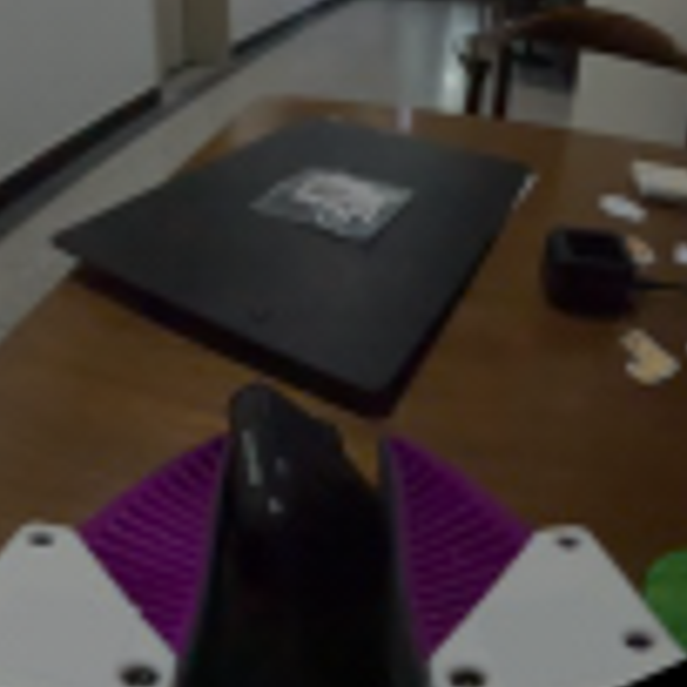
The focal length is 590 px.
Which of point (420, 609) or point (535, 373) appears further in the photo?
point (535, 373)

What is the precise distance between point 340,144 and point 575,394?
31.9 cm

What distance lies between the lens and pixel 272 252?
347 millimetres

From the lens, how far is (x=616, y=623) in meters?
0.080

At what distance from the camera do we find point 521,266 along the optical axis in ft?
1.196

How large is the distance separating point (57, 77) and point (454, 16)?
4425 millimetres

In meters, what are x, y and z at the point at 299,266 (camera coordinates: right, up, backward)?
(-0.025, 0.044, -0.338)

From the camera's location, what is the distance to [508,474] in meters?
0.240

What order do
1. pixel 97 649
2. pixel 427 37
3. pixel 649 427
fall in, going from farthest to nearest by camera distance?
pixel 427 37 → pixel 649 427 → pixel 97 649

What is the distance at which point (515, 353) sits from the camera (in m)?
0.300

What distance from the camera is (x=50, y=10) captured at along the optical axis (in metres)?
1.771

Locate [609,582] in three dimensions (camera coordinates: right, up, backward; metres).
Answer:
(0.047, -0.044, -0.090)

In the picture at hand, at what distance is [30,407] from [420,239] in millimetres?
249

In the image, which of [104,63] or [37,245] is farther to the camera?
[104,63]

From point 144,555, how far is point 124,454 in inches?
5.90

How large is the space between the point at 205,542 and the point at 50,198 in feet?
7.472

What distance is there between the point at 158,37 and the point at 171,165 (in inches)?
37.77

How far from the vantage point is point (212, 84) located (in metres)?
3.166

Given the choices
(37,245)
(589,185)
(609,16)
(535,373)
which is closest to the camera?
(535,373)

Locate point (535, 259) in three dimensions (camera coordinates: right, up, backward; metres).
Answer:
(0.127, 0.052, -0.372)

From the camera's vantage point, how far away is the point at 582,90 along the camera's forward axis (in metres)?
1.603

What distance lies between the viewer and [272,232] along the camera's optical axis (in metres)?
0.367

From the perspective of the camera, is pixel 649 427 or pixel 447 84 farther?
pixel 447 84
